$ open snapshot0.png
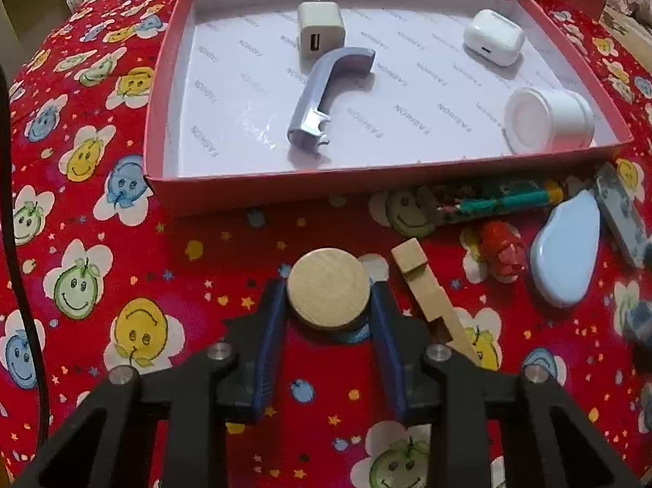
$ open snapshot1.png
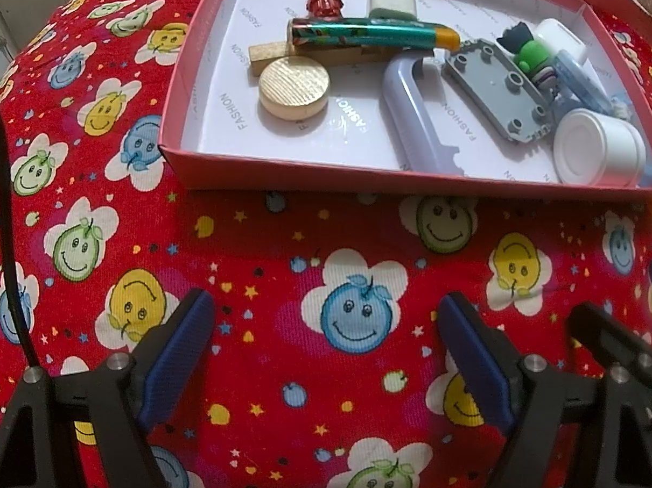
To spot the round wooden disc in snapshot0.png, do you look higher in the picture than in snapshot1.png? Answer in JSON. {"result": "no"}
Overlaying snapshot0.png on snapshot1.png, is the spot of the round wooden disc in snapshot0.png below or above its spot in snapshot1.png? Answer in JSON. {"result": "below"}
